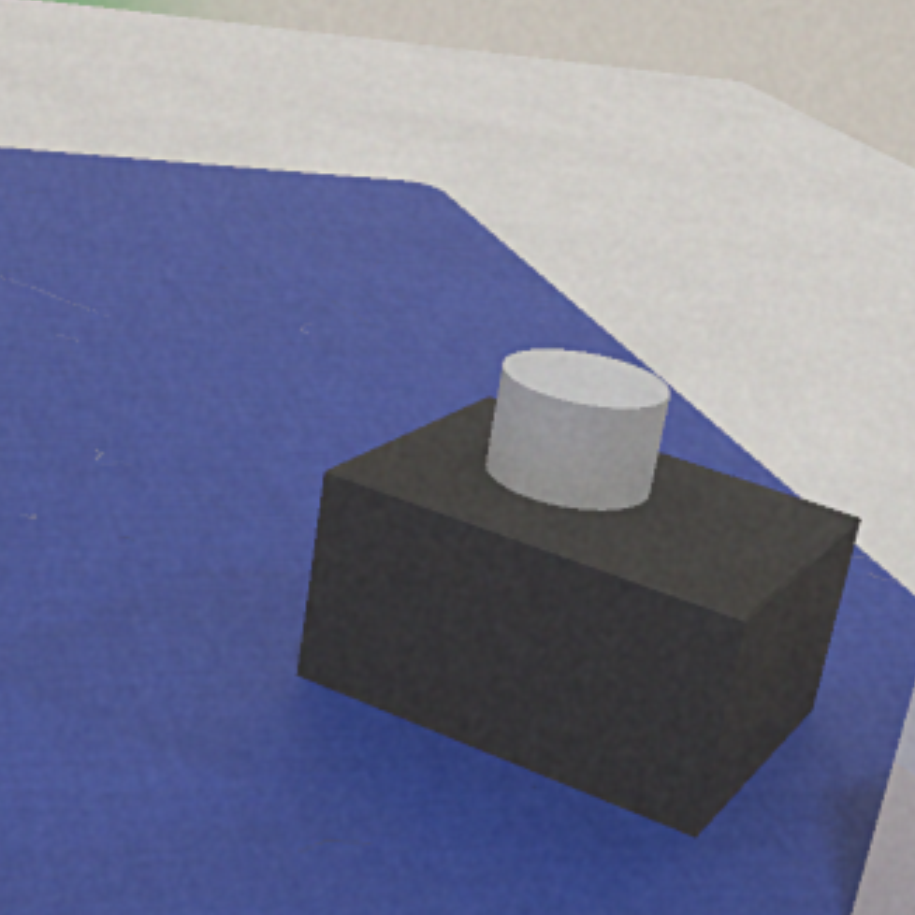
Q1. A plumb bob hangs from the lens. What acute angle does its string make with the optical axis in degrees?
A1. 70

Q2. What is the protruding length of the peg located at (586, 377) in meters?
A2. 0.016

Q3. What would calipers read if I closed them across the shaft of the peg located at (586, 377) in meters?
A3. 0.025

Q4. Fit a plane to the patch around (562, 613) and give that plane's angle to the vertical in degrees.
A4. 0

